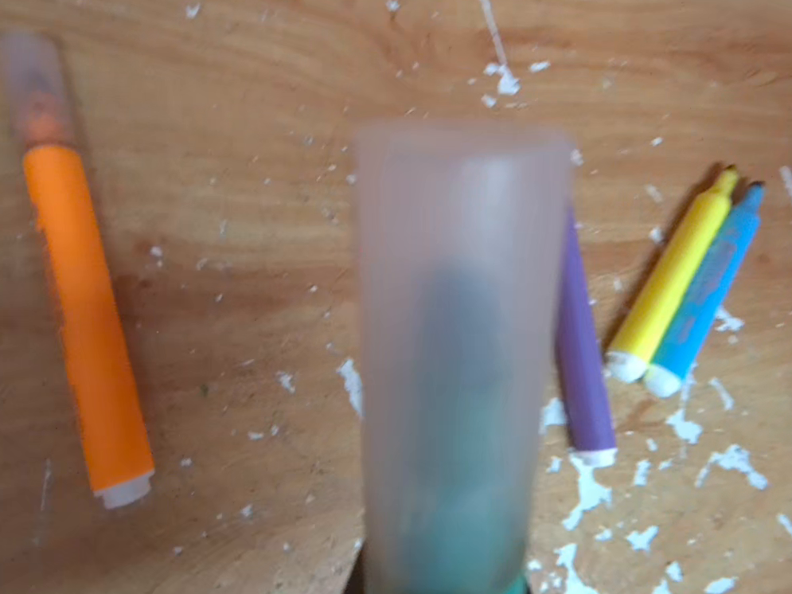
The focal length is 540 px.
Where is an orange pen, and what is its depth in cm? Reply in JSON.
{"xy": [116, 443], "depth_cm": 14.6}
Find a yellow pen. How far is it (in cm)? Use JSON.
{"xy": [657, 304], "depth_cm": 22.3}
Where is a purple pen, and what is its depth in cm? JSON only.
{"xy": [583, 384], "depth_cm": 20.3}
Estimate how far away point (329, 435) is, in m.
0.179
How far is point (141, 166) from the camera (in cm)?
17.9
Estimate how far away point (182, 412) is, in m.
0.166
